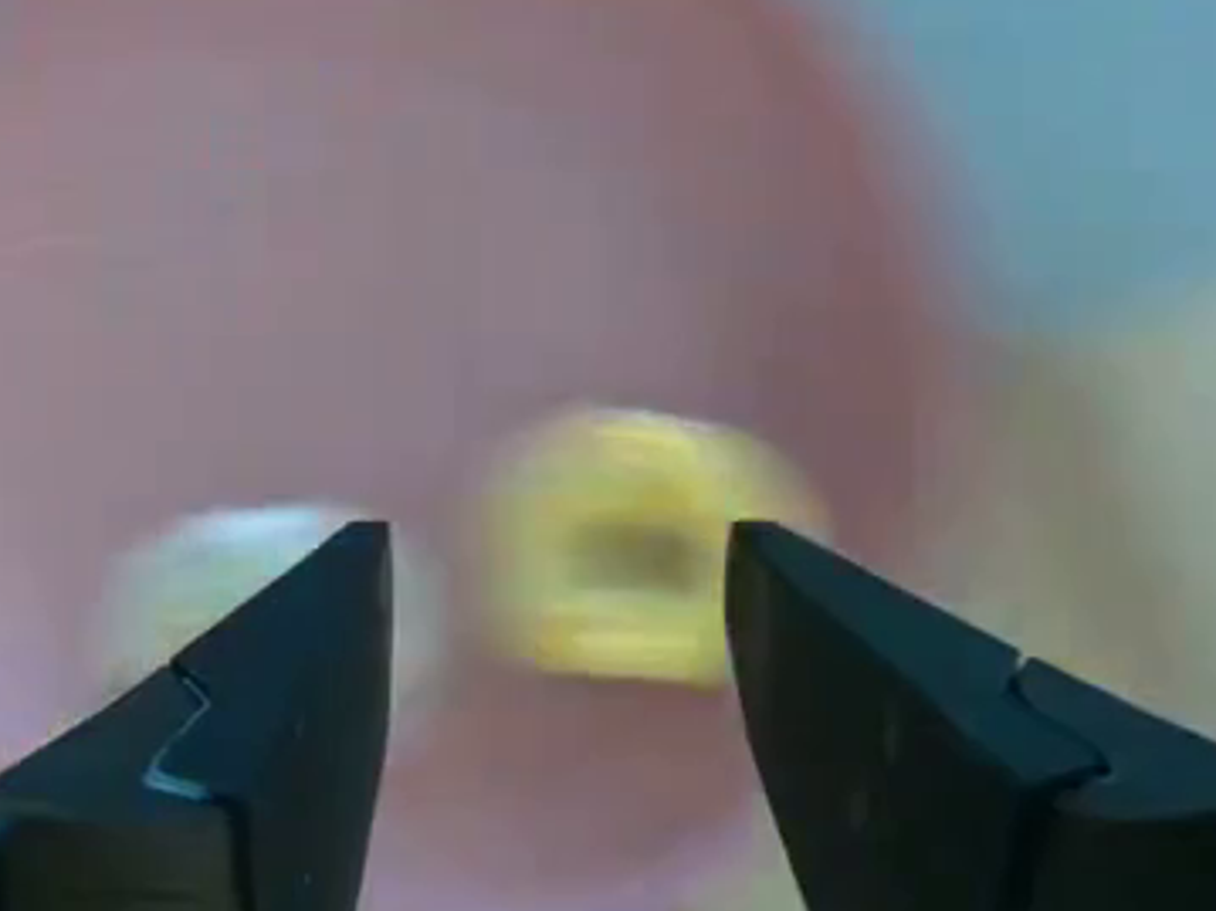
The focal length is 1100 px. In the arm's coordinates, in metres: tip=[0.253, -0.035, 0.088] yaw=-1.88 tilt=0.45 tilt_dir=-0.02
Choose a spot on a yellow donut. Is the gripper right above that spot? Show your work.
Yellow donut: at (618, 543)
Spot straight below the gripper: (604, 542)
Gap right in the image ≈ 0.002 m
Gap up in the image ≈ 0.000 m
Image right, in the arm's axes = (cos(yaw), sin(yaw)) = (cos(-1.88), sin(-1.88)) = (-0.304, -0.953)
Image up, in the arm's axes = (-sin(yaw), cos(yaw)) = (0.953, -0.304)
Move = gap right × image right + gap up × image up = 0.002 × (-0.304, -0.953) + 0.000 × (0.953, -0.304) = (-0.001, -0.002) m
Target = tip + move = (0.253, -0.035) + (-0.001, -0.002) = (0.252, -0.037) m
Length of the move = √((-0.001)² + (-0.002)²) = 0.002 m
Lined up (within 0.02 m)? 0.002 < 0.02, so yes
